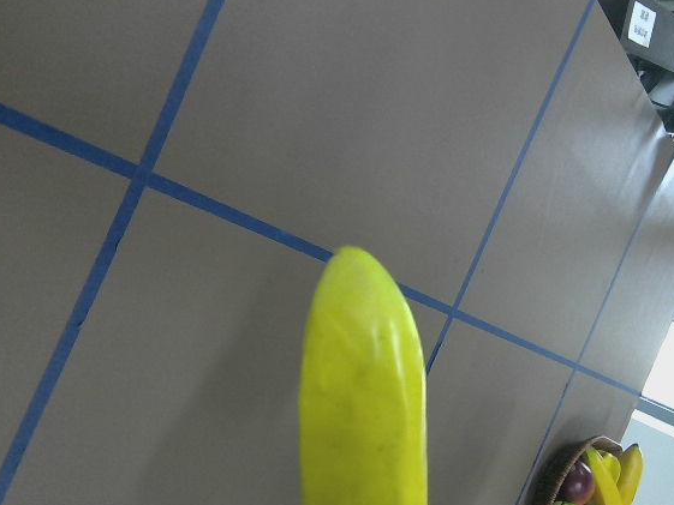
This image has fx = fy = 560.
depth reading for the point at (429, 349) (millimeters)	621
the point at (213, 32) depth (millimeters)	362
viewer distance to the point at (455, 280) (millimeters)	618
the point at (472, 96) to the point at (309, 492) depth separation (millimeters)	398
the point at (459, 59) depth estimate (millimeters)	523
